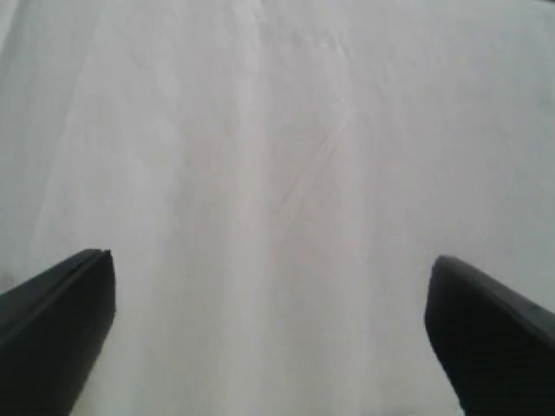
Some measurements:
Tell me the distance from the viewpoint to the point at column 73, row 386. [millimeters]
99mm.
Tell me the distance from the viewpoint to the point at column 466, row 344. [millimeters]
100mm.
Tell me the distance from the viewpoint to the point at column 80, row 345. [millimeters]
101mm.
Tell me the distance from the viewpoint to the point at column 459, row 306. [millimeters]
103mm.
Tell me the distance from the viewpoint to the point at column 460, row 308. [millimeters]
102mm.
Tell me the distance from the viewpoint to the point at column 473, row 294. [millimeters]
97mm.
